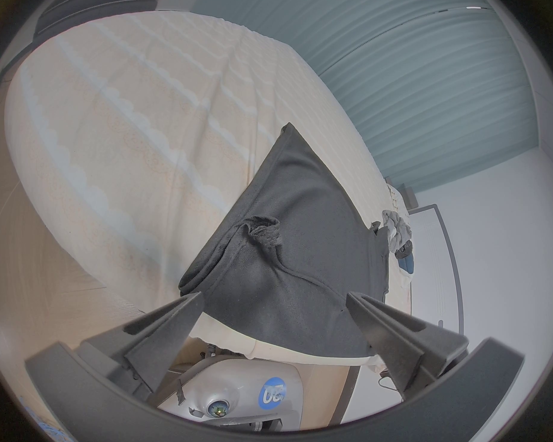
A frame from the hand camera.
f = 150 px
**Question:** Checking: how far is the spot at pixel 250,244 from my camera right now?
**Answer:** 14.8 centimeters.

**Question:** From the camera, how far is the spot at pixel 149,266?
**Answer:** 9.4 centimeters.

**Question:** How far is the spot at pixel 207,90 to the spot at pixel 300,315?
**Answer:** 31.9 centimeters.

